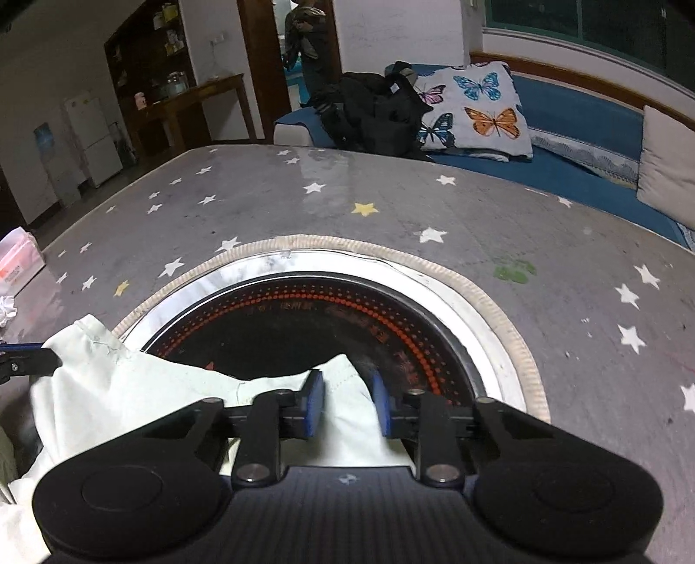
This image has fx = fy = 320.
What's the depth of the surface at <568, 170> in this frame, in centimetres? Looks like 108.0 centimetres.
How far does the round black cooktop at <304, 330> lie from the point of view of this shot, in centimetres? About 20.5 centimetres from the camera.
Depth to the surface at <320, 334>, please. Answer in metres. The camera is 0.201 metres from the surface at <320, 334>.
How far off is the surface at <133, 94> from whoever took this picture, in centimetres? I'd estimate 281.5 centimetres.
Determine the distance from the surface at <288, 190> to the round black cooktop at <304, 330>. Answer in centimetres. Estimated: 21.0 centimetres.
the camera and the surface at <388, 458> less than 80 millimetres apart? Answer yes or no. no
